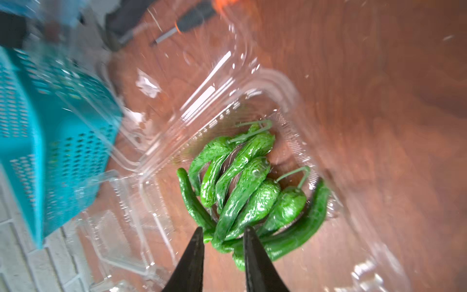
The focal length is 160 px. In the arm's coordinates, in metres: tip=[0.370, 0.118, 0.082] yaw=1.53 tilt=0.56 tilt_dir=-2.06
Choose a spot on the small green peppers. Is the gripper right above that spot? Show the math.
Small green peppers: at (242, 181)
Where the gripper would land: (258, 197)
Offset right in the picture ≈ -0.014 m
Offset up in the picture ≈ 0.010 m
Picture right, in the arm's axes = (cos(yaw), sin(yaw)) = (cos(1.53), sin(1.53)) = (0.041, 0.999)
Picture up, in the arm's axes = (-sin(yaw), cos(yaw)) = (-0.999, 0.041)
Move = offset right × picture right + offset up × picture up = -0.014 × (0.041, 0.999) + 0.010 × (-0.999, 0.041) = (-0.011, -0.014) m
Goal = tip + move = (0.370, 0.118) + (-0.011, -0.014) = (0.359, 0.104) m
Distance to move = √((-0.011)² + (-0.014)²) = 0.018 m
Lined up (within 0.02 m)? 0.018 < 0.02, so yes
